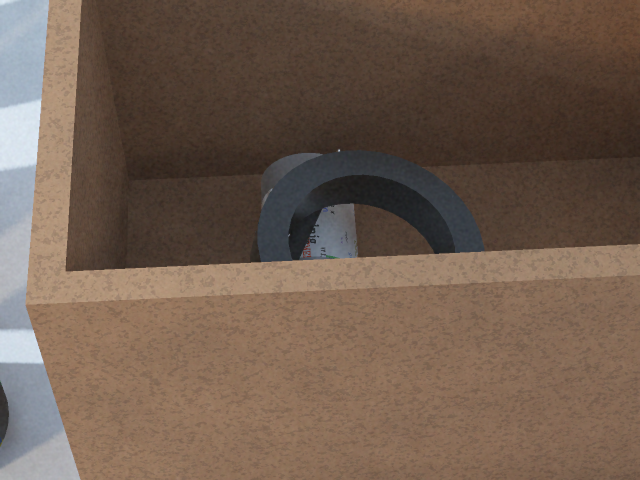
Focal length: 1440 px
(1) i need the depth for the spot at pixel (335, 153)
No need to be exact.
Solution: 665 millimetres
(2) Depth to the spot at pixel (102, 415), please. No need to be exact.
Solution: 584 millimetres
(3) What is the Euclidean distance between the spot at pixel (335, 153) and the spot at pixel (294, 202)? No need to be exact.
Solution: 35 millimetres
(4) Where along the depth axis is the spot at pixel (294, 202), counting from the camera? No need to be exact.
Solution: 646 millimetres
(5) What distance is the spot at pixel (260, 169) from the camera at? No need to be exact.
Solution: 759 millimetres
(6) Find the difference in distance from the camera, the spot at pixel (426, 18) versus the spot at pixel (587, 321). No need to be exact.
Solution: 128 millimetres
